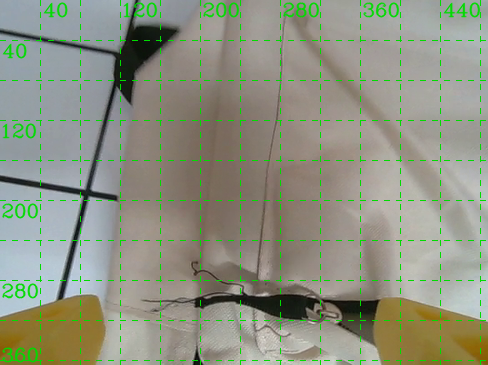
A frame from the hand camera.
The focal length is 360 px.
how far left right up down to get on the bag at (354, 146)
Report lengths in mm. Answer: 57 right / 10 up
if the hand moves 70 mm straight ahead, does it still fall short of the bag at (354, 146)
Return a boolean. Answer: true
